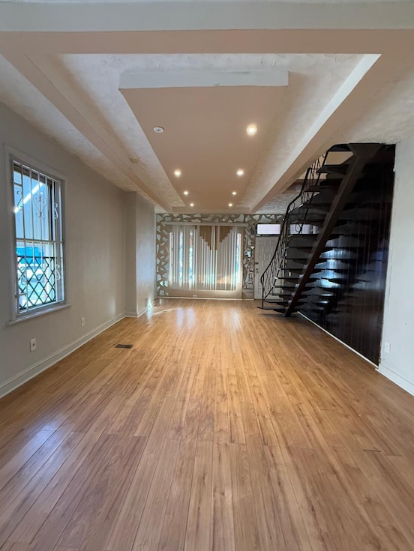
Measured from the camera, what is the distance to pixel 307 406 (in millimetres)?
2631

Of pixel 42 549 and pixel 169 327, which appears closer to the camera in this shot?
pixel 42 549

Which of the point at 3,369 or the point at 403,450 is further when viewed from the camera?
the point at 3,369

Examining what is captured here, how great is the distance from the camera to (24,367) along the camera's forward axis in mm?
2889

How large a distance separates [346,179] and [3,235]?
413 centimetres

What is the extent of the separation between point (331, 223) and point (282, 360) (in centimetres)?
227

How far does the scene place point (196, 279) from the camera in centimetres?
887

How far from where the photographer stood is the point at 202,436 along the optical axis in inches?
83.6

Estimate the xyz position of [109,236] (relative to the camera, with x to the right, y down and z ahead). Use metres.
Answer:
(-1.87, -0.74, 5.18)

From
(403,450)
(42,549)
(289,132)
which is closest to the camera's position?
(42,549)

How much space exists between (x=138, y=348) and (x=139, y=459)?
231 centimetres

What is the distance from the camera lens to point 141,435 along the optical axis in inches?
82.8

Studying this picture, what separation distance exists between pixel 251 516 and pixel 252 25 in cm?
269

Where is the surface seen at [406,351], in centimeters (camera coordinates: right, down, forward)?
(222, 85, 313)

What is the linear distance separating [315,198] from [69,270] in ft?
13.2

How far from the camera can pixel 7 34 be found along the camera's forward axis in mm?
1580

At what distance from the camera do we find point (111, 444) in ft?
6.55

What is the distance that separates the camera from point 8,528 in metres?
1.35

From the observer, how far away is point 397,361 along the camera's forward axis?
10.7ft

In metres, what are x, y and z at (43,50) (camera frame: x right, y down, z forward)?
(-1.03, -1.41, 1.71)

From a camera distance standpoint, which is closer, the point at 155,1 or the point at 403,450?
the point at 155,1

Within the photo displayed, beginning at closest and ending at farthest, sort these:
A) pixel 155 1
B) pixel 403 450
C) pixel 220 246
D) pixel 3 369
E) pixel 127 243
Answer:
pixel 155 1
pixel 403 450
pixel 3 369
pixel 127 243
pixel 220 246

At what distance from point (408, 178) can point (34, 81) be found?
12.3ft
